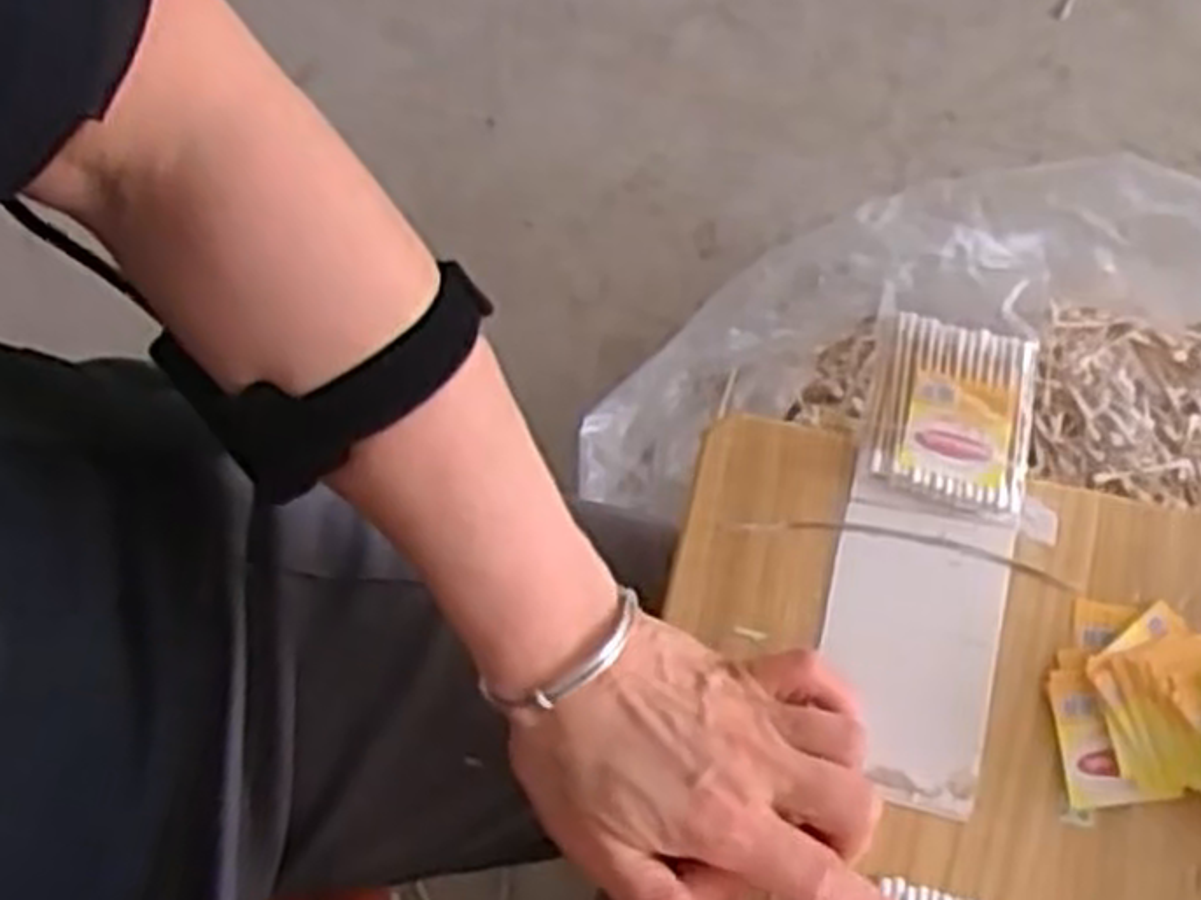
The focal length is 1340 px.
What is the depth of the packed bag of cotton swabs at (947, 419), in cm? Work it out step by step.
Opposite edges: (963, 327), (937, 503)
True size ≈ 6.6 cm
Size in pixels = √((963 − 937)² + (503 − 327)²) = 178 px
Depth = focal length × true size ÷ size in pixels = 1340 × 6.6 ÷ 178 = 49.7 cm
